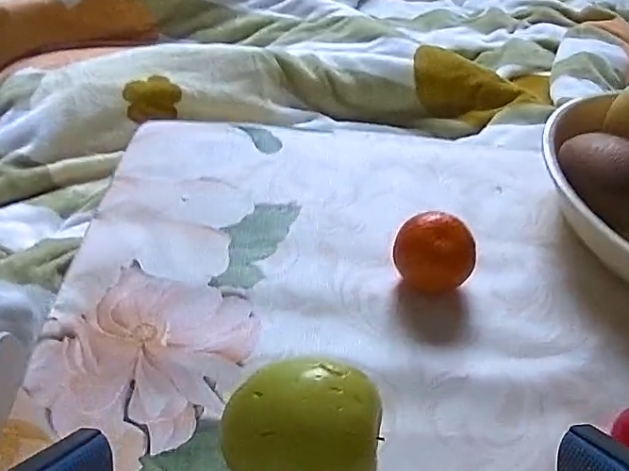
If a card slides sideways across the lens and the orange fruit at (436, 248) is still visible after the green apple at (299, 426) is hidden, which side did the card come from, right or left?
left
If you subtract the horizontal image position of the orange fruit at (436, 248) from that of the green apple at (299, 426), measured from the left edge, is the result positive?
no
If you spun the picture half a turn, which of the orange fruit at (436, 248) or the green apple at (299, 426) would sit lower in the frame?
the orange fruit
